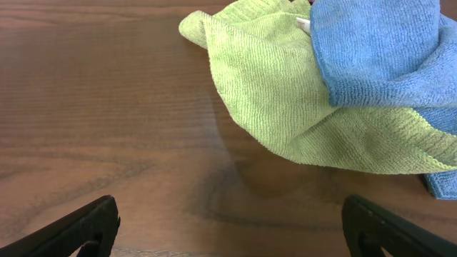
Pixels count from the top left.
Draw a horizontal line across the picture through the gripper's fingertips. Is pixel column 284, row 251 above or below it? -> Below.
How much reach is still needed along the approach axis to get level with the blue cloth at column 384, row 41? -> ~10.9 cm.
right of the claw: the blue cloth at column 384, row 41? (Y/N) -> Y.
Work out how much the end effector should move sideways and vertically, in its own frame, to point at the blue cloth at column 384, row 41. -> 11.6 cm right; 5.8 cm up.
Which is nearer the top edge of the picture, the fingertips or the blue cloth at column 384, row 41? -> The blue cloth at column 384, row 41.
